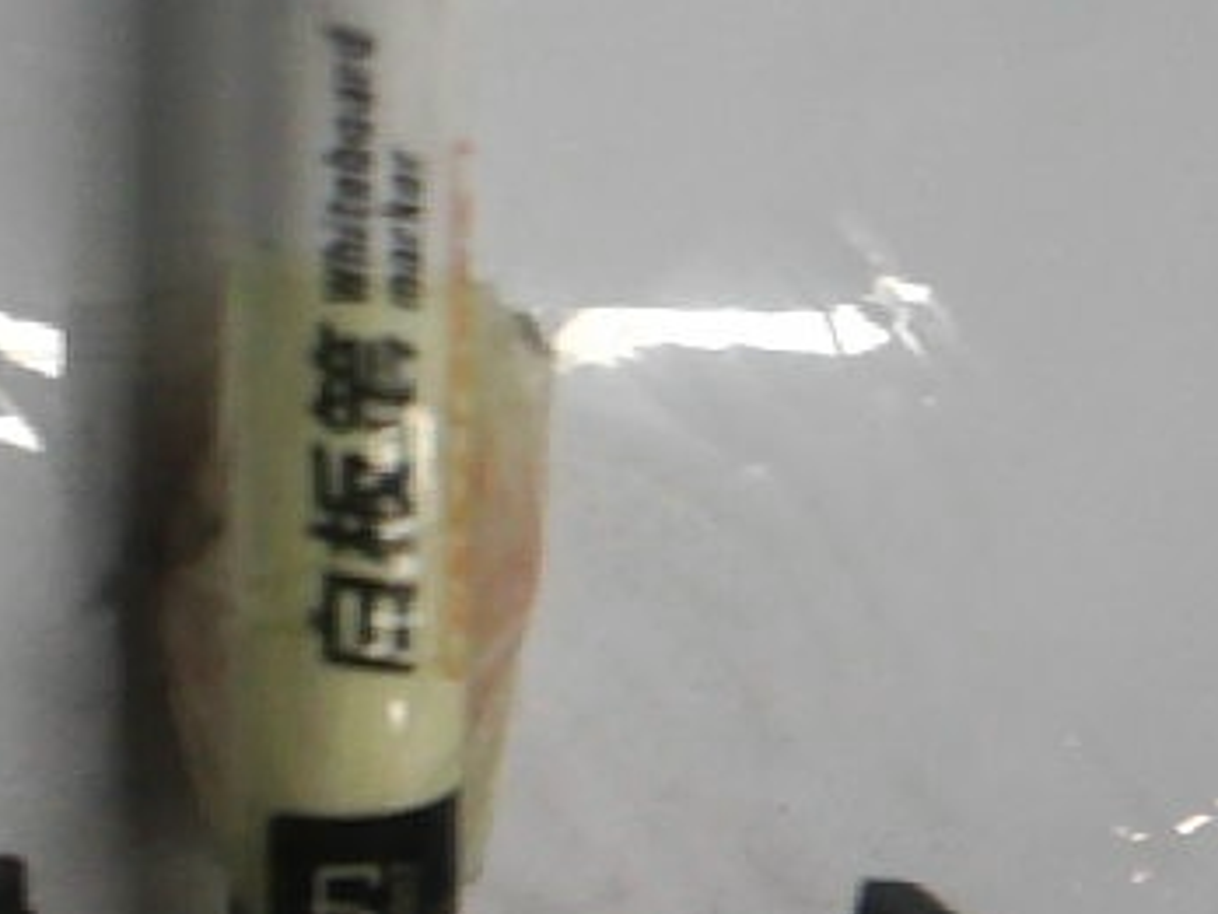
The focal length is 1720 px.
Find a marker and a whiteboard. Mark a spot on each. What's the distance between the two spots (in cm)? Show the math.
Marker: at (348, 355), depth ~ 10.2 cm
Whiteboard: at (1016, 145), depth ~ 14.7 cm
Gap in the image plane ~ 5.9 cm
Depth gap = 14.7 - 10.2 = 4.5 cm
Distance = sqrt(gap in the image plane**2 + depth gap**2) = sqrt(5.9**2 + 4.5**2) = 7.4 cm
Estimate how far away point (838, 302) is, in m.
0.142
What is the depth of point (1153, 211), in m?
0.154
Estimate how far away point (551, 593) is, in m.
0.135
